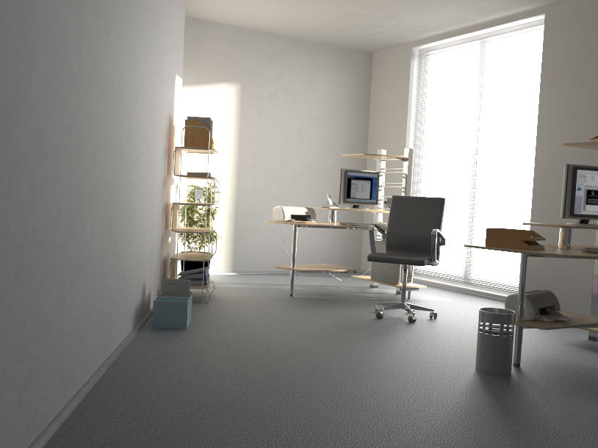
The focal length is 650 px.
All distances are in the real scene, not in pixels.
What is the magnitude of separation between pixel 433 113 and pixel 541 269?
2436 millimetres

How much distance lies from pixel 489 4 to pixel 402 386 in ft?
14.8

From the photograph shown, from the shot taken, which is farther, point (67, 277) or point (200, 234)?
point (200, 234)

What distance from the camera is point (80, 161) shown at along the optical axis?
9.54 feet

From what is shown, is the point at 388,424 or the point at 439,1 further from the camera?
the point at 439,1

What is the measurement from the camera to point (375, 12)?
696 centimetres

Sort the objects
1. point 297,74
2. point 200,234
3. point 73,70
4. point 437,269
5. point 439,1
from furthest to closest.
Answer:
point 297,74
point 437,269
point 200,234
point 439,1
point 73,70

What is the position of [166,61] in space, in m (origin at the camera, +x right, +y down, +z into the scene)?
(-1.11, -1.36, 5.47)

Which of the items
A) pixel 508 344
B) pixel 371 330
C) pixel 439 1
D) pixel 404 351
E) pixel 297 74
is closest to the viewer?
pixel 508 344

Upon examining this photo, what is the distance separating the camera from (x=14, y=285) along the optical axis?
215cm

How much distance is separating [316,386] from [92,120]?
5.73ft

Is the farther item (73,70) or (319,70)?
(319,70)

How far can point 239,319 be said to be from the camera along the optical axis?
5.14 m

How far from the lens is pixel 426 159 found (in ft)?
26.9

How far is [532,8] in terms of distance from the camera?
6.56 metres

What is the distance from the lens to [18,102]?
2.12 meters

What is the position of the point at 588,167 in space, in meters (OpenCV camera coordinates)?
(2.02, -0.40, 4.54)

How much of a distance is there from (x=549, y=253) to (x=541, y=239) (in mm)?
285

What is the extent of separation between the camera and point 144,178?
15.2 ft

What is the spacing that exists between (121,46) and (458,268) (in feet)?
16.4

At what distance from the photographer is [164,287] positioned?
4946 millimetres

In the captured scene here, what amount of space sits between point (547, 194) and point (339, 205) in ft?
9.92

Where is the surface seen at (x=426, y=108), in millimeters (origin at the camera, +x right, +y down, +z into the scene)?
(1605, -1457, 8227)
